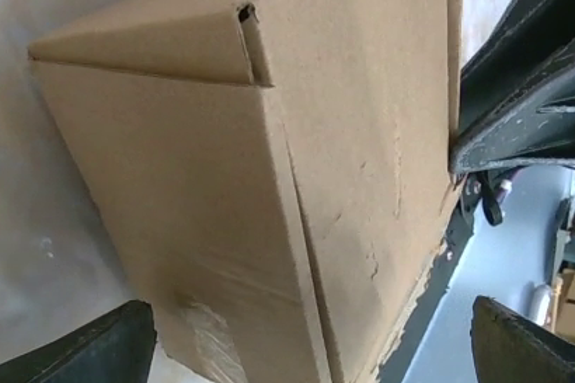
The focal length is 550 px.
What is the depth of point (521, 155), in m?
0.207
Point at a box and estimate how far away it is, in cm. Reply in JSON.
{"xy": [250, 111], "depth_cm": 9.1}
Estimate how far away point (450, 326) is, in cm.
47.2
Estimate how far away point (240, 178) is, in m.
0.102
